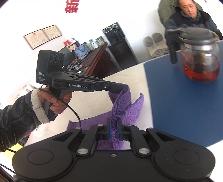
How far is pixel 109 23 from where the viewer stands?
4.466 ft

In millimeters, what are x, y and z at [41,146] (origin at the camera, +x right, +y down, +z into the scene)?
(-48, 33, 50)

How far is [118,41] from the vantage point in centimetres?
135.2

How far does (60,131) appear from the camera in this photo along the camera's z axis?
1.201 ft

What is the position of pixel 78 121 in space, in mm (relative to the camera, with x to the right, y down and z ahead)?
(-122, 88, 337)

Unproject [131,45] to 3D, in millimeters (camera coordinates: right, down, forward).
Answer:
(295, -827, 1570)

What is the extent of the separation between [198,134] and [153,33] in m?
1.679

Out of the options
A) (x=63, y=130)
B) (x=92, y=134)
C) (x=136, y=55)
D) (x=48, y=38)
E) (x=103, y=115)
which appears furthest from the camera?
(x=136, y=55)

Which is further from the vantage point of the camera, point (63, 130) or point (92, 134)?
point (63, 130)

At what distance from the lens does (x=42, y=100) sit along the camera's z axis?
0.219m

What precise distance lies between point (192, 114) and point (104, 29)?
165.0 centimetres

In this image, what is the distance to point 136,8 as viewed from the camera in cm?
113.0

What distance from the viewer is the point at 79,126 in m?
0.320

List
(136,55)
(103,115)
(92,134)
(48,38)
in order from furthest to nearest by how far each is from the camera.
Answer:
(136,55) > (48,38) > (103,115) > (92,134)

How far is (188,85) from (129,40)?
157.4 centimetres

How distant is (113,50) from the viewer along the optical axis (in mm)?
1438

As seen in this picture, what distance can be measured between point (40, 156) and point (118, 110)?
0.396 ft

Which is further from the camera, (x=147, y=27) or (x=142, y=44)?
(x=142, y=44)

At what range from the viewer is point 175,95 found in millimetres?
214

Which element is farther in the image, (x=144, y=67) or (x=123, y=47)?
(x=123, y=47)

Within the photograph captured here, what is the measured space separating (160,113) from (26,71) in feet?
4.269

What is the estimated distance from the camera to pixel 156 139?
6.5cm

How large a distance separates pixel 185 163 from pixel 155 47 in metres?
1.768
